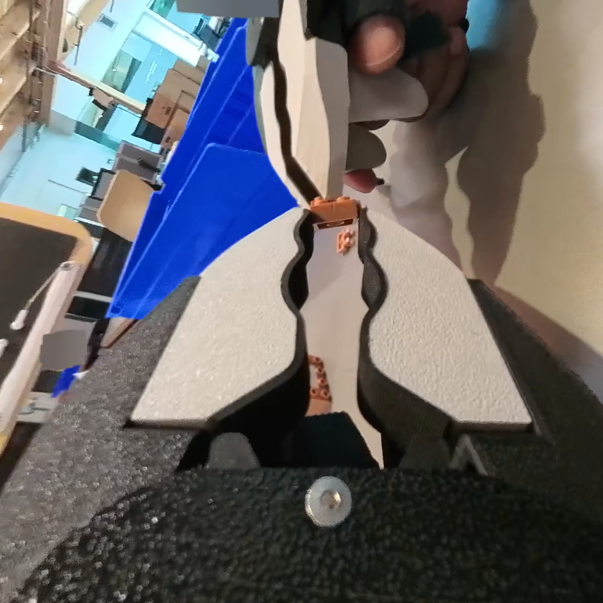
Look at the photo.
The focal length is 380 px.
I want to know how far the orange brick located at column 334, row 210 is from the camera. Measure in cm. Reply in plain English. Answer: In this image, the depth of the orange brick located at column 334, row 210 is roughly 12.7 cm.
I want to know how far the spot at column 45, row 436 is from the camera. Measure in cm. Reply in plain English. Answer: In this image, the depth of the spot at column 45, row 436 is roughly 6.8 cm.
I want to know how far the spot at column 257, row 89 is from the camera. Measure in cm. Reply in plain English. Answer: In this image, the depth of the spot at column 257, row 89 is roughly 19.2 cm.
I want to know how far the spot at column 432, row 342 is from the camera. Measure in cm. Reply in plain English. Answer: In this image, the depth of the spot at column 432, row 342 is roughly 7.6 cm.
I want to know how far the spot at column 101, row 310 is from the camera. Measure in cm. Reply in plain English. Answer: In this image, the depth of the spot at column 101, row 310 is roughly 231.7 cm.
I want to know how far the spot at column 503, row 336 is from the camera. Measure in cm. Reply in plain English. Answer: In this image, the depth of the spot at column 503, row 336 is roughly 7.6 cm.
